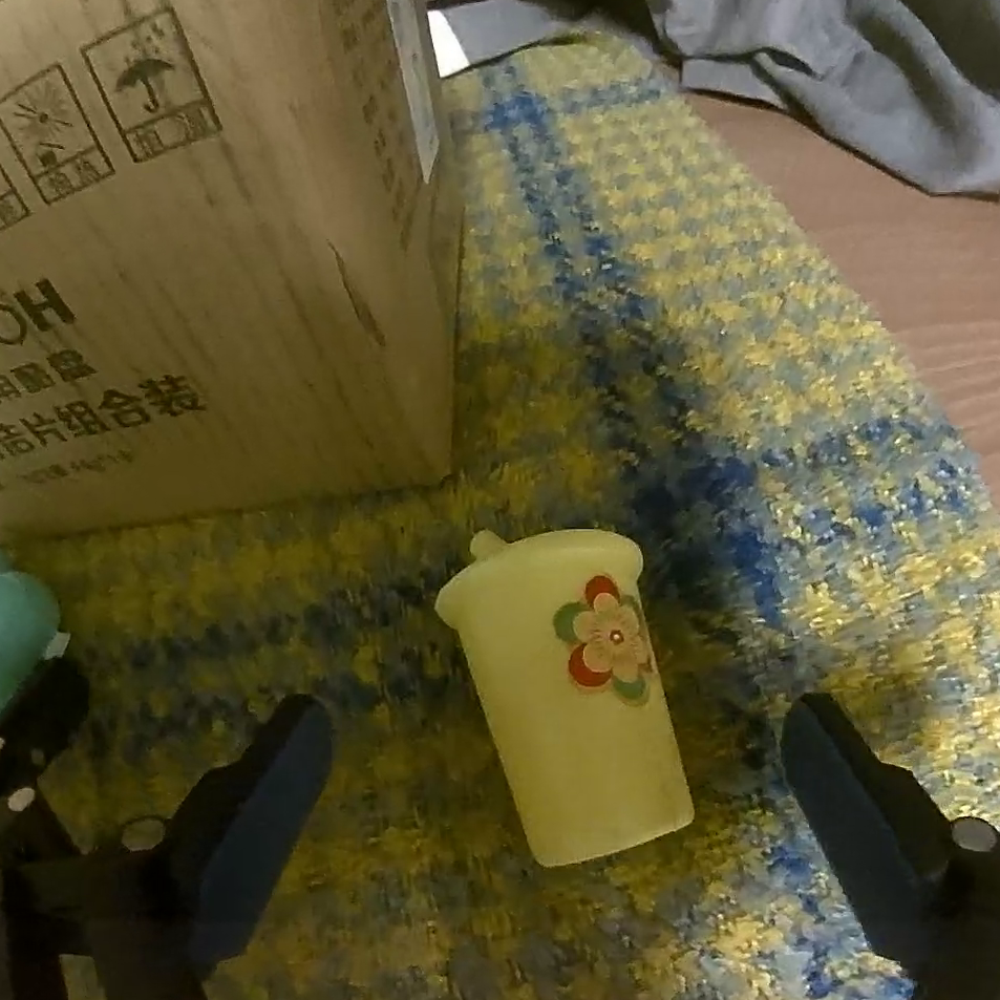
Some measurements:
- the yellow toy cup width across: 1.3 inches
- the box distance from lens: 3.6 inches
